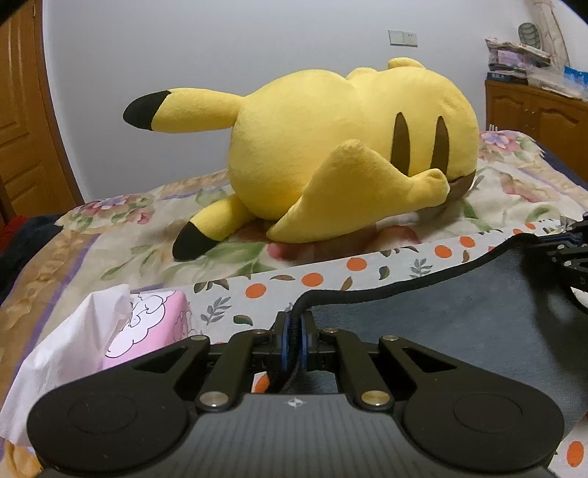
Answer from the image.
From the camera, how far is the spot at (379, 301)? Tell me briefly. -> From the viewpoint of this photo, the spot at (379, 301) is 20.6 cm away.
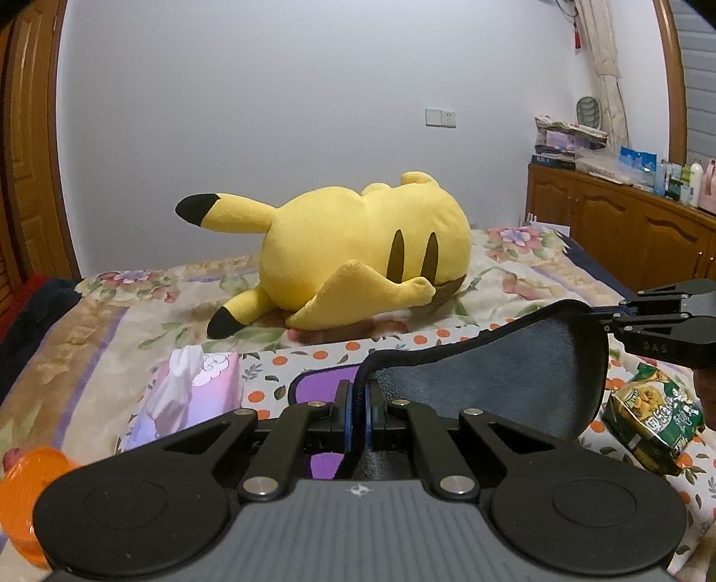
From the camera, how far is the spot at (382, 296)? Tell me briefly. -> From the viewpoint of this photo, the spot at (382, 296) is 48.8 cm away.
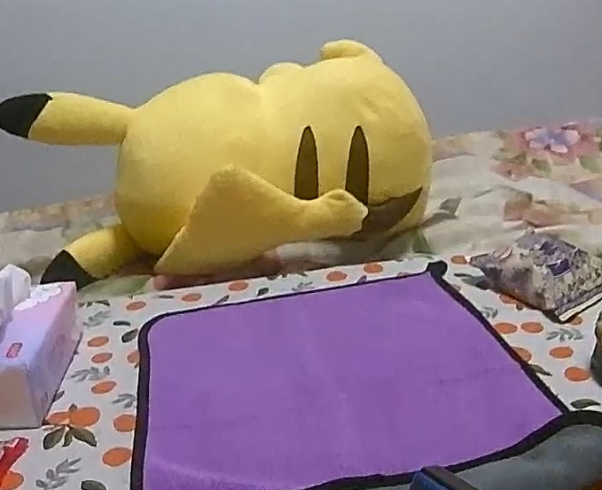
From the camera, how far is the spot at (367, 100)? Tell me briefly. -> From the viewpoint of this photo, the spot at (367, 100) is 75.9 cm away.
